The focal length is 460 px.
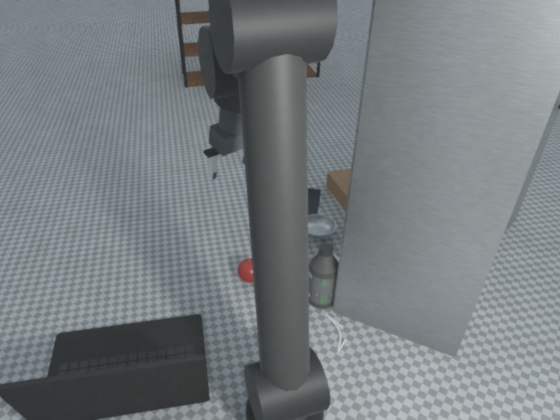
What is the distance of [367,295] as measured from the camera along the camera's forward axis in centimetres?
96.5

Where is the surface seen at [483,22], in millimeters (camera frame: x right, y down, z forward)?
(267, -247, 618)

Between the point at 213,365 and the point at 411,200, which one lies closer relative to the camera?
the point at 411,200

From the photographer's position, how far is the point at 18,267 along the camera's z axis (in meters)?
1.126

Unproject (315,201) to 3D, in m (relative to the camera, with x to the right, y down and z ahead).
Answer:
(0.105, -0.026, 1.380)

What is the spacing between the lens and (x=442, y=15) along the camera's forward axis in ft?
2.080

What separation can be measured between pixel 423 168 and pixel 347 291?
337 millimetres

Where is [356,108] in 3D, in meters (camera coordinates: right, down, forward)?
(0.322, -0.430, 1.967)

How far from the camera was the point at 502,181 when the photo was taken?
2.358 feet

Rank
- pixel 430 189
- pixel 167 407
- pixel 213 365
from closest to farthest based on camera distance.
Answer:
pixel 430 189 < pixel 167 407 < pixel 213 365

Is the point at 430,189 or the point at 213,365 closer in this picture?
the point at 430,189

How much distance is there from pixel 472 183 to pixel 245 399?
55.3 cm

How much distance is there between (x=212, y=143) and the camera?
784 mm

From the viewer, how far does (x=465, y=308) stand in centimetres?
87.5

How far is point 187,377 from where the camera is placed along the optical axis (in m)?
0.740

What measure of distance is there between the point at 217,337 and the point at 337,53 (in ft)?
6.689

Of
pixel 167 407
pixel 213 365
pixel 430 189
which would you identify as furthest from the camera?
pixel 213 365

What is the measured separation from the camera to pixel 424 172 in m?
0.766

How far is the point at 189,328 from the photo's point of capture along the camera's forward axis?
3.183 ft

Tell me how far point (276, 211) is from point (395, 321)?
519mm

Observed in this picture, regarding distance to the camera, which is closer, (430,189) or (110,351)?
(430,189)

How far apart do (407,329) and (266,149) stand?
602mm

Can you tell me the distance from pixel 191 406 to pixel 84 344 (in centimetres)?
27.0
